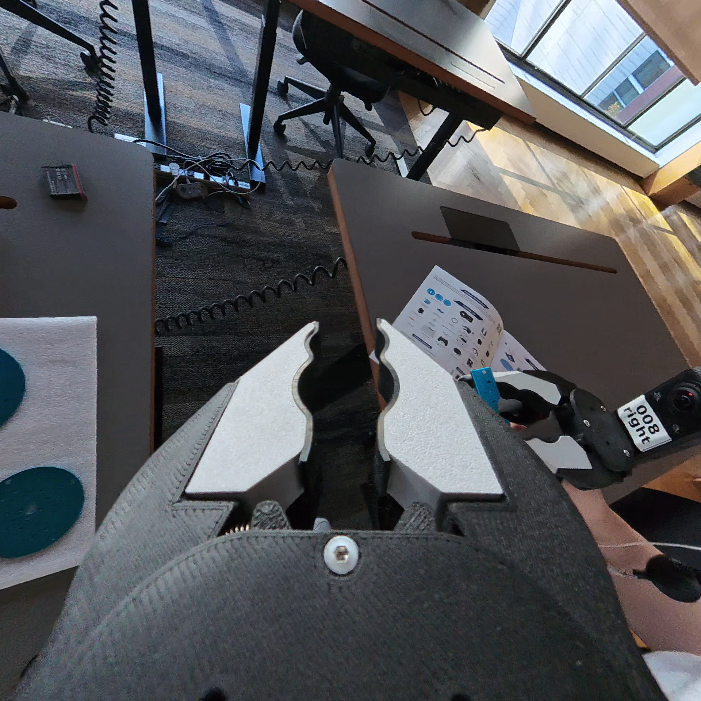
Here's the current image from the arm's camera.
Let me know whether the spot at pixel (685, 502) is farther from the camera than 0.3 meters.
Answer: Yes.
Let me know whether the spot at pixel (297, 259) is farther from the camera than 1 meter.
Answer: Yes.
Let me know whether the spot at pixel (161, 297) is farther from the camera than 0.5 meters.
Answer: Yes.
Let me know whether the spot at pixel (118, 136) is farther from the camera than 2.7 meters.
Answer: No.
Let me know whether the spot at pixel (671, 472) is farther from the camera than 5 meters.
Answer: No.
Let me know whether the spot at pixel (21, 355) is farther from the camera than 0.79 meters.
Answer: No.
